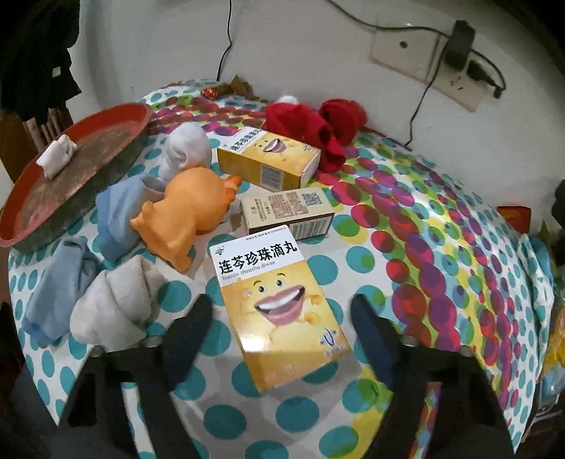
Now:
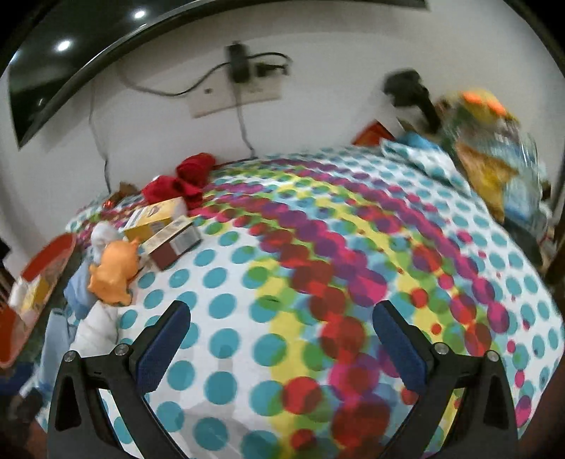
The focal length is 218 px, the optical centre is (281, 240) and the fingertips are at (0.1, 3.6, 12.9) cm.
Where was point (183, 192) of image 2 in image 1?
[324, 145]
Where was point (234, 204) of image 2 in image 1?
[377, 204]
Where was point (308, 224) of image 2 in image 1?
[443, 303]
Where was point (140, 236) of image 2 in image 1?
[240, 174]
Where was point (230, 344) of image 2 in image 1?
[302, 419]
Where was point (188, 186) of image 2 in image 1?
[332, 139]
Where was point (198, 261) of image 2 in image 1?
[311, 268]
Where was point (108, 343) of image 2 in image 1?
[132, 330]
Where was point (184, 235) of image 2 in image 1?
[311, 223]
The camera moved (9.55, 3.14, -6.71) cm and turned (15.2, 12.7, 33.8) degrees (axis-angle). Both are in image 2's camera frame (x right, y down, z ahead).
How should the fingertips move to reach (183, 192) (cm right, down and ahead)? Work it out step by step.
Same point in image 1: (324, 145)
Lens distortion: too large to triangulate
Depth by eye ≈ 28.6 cm
Right of the camera ≈ -14.1 cm
Down from the camera ≈ -6.8 cm
Offset = (right, down, depth) − fingertips = (-14.1, -6.8, 28.6) − (0.1, 3.6, 12.9) = (-14.2, -10.4, 15.7) cm
If I closed now, would that point be between the fingertips? no
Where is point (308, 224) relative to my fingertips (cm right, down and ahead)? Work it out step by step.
Same point in image 1: (443, 303)
Lens distortion: too large to triangulate
Depth by eye ≈ 22.9 cm
Right of the camera = (x − centre x) × depth ÷ focal length = (308 − 281) × 22.9 ÷ 218 = 2.8 cm
Down from the camera = (y − centre y) × depth ÷ focal length = (224 − 240) × 22.9 ÷ 218 = -1.7 cm
Offset = (right, down, depth) − fingertips = (2.8, -1.7, 22.9) − (0.1, 3.6, 12.9) = (2.7, -5.3, 10.0) cm
If I closed now, would that point be between the fingertips? no
